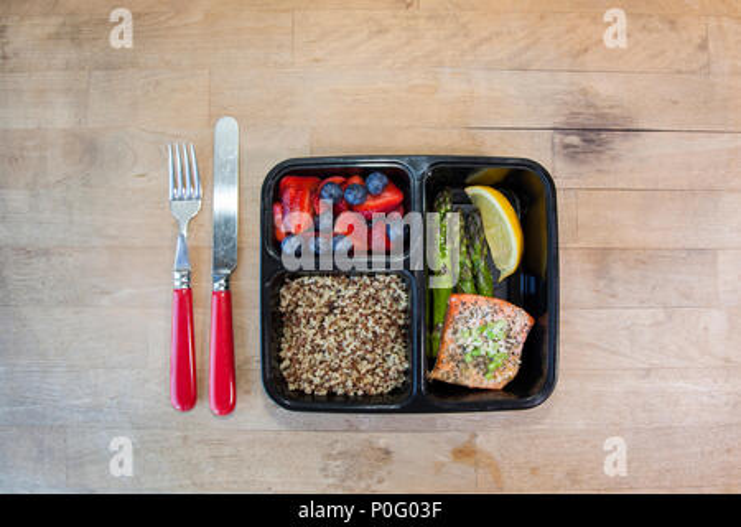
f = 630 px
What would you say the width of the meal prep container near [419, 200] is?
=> approx. 217mm
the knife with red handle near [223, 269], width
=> approx. 18mm
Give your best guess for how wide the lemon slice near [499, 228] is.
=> approx. 27mm
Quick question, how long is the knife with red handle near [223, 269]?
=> approx. 233mm
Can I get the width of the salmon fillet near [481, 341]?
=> approx. 67mm
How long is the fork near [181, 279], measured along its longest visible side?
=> approx. 205mm
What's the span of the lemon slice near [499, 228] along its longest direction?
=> approx. 66mm
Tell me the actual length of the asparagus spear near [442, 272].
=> approx. 127mm
